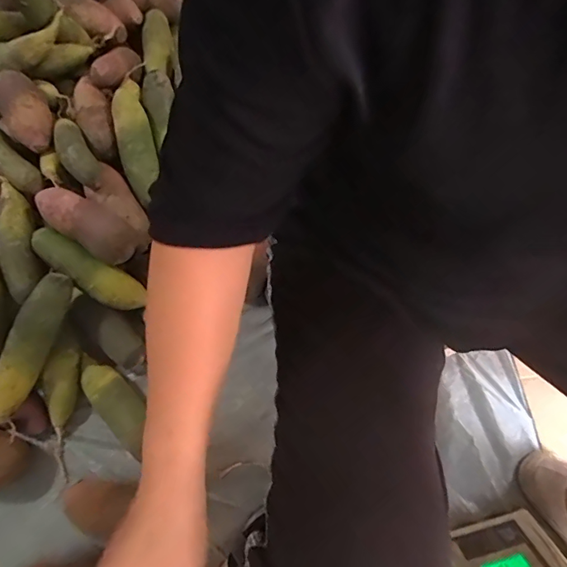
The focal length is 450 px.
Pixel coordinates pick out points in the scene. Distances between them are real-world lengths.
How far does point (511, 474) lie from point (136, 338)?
0.600 metres

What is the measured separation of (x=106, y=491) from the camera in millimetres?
613

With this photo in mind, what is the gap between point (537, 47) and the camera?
0.169 m

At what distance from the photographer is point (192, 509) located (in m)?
0.290

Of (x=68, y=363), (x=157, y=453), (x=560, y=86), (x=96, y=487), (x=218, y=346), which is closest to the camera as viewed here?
(x=560, y=86)

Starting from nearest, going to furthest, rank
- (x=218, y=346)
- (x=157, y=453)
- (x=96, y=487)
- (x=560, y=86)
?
1. (x=560, y=86)
2. (x=157, y=453)
3. (x=218, y=346)
4. (x=96, y=487)

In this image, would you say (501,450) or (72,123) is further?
(72,123)

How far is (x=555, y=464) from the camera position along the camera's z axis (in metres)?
0.612

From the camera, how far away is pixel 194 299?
1.024 feet

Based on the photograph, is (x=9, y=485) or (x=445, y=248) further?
(x=9, y=485)

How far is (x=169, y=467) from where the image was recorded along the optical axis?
0.943ft

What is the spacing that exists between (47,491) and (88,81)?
67.9 cm

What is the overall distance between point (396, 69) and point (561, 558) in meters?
0.660

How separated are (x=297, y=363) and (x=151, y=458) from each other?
0.447 feet

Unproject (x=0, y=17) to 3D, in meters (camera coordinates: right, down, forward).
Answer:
(-0.508, -0.477, 0.799)

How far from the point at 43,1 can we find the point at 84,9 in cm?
13.2

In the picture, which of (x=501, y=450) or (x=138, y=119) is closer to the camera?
(x=501, y=450)

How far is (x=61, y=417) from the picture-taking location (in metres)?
0.679

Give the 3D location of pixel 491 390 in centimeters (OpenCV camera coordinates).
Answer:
(33.2, 17.1, 71.2)

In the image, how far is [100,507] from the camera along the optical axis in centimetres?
58.6

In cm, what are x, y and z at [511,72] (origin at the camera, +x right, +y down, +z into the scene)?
(9.1, -8.4, 17.8)

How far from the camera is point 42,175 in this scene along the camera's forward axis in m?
0.720

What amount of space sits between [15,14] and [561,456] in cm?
115.2
